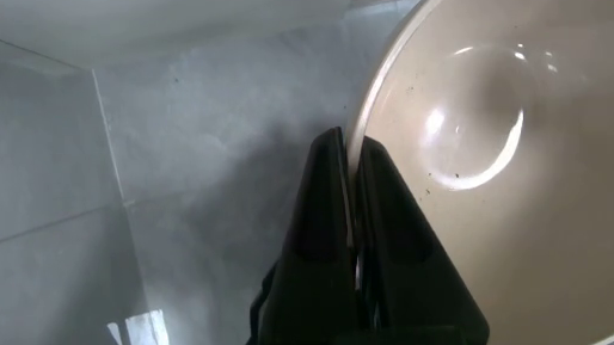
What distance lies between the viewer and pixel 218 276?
71.5 cm

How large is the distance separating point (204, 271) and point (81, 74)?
385 millimetres

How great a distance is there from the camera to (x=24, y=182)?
0.459 meters

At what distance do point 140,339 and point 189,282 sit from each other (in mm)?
118

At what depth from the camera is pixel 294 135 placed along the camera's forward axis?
68.0 centimetres

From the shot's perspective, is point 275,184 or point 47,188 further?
point 275,184

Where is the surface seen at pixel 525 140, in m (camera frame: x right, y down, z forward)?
(0.092, -0.014, 0.160)

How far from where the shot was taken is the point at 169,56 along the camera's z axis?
637mm

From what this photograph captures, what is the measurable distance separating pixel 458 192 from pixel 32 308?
49.2 centimetres

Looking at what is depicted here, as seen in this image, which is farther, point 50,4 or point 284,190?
point 284,190

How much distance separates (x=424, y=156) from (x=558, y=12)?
0.228 ft

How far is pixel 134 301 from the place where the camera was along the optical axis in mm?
670

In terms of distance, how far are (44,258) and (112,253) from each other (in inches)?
5.93

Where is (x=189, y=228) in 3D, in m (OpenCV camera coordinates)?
(-0.207, 0.098, 0.692)

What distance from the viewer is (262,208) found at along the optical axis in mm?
696

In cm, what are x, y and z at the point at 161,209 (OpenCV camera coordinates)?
(-25.1, 6.4, 68.1)

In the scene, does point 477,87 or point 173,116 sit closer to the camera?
point 477,87

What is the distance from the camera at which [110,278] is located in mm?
607

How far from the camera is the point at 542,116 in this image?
15.5 centimetres

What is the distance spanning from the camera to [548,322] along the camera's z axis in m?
0.143

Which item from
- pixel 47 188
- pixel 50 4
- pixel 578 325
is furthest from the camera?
pixel 47 188

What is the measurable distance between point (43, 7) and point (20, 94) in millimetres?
164

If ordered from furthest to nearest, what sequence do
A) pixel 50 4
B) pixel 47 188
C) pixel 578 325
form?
pixel 47 188 → pixel 50 4 → pixel 578 325
